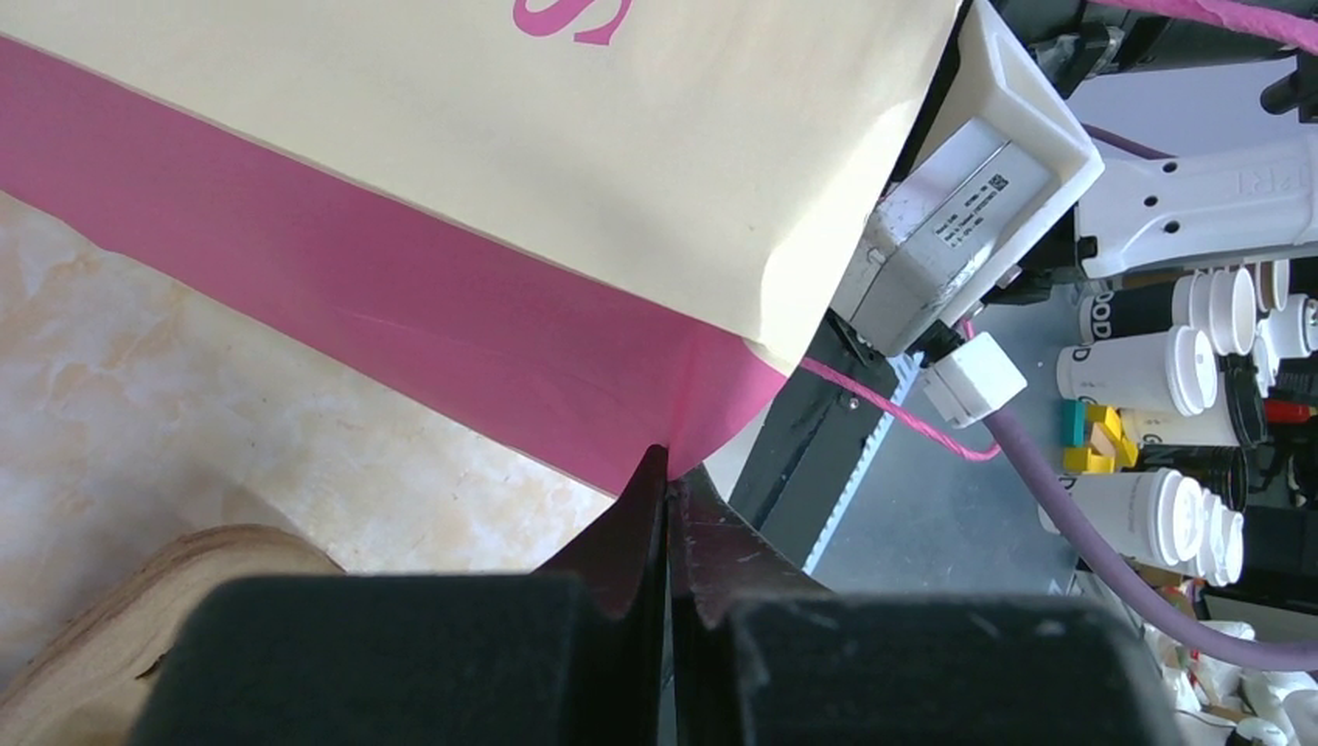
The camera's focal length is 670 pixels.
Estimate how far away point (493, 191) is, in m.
0.106
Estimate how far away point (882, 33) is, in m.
0.108
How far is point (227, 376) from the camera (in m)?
0.268
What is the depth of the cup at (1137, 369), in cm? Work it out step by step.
Real size ≈ 7.5 cm
Edges: (1137, 336), (1137, 409)
Size in the image = 409 − 336 = 73 px
Distance = focal length × real size / size in the image = 670 × 7.5 / 73 = 68.8 cm
